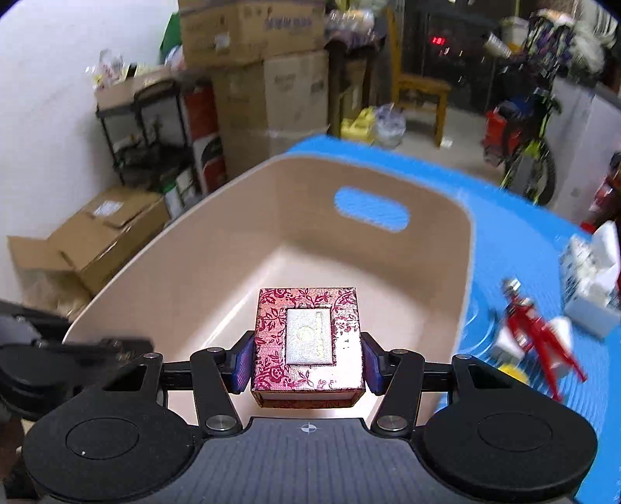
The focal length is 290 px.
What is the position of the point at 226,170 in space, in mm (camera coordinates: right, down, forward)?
(-341, -423, 1113)

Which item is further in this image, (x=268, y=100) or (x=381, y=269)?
(x=268, y=100)

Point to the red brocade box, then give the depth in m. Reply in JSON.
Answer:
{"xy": [309, 345], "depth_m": 0.119}

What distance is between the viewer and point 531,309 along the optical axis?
0.762 feet

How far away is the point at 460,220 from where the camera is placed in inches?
8.61

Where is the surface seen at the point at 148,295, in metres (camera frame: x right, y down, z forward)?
(-0.123, 0.017, 0.198)

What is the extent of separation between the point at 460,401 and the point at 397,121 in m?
1.849

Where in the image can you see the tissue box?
(594,283)

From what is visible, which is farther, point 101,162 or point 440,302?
point 101,162

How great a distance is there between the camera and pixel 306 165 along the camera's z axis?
284mm

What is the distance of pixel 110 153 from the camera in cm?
93.1

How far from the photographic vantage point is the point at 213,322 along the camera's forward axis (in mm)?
277

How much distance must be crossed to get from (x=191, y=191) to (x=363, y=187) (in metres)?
0.987

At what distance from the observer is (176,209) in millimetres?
1030

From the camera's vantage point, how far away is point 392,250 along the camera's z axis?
0.296 m

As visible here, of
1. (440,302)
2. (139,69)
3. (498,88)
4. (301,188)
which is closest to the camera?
(440,302)

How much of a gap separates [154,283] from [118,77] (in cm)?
95.3

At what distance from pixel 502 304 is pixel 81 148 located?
1.352 metres

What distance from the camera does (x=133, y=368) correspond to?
0.253 feet
